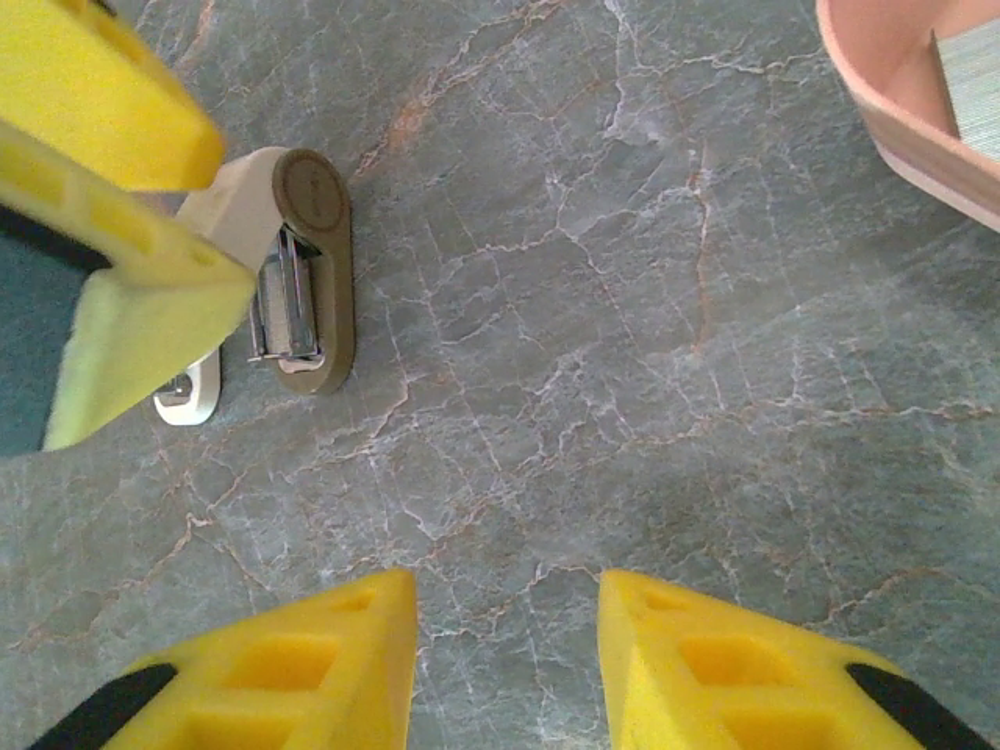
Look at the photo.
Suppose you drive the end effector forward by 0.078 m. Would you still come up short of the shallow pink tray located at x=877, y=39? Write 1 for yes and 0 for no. 0
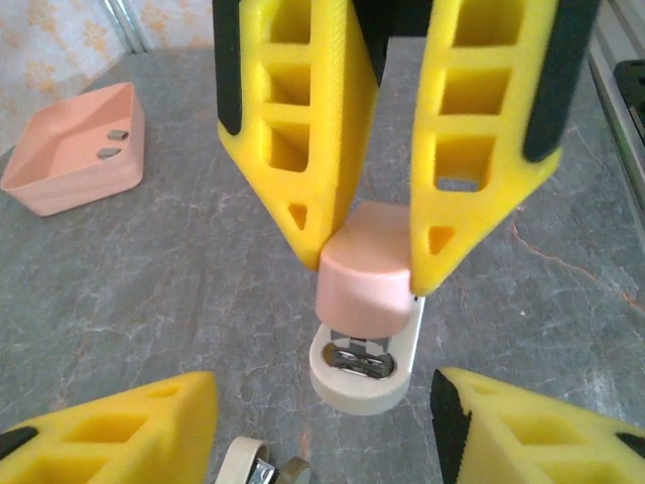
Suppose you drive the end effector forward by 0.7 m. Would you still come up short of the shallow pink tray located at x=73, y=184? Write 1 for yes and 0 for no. 0
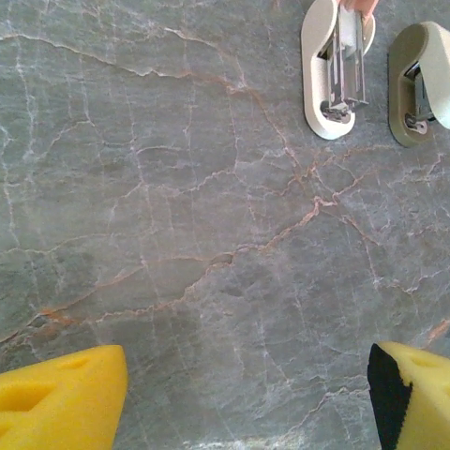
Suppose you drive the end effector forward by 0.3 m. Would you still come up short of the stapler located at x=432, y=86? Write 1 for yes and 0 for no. 0
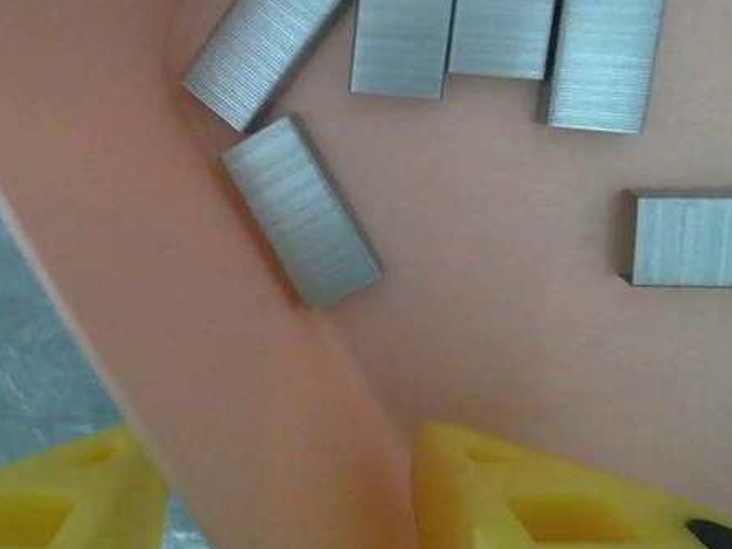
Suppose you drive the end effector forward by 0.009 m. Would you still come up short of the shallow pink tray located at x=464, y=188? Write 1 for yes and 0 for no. 1
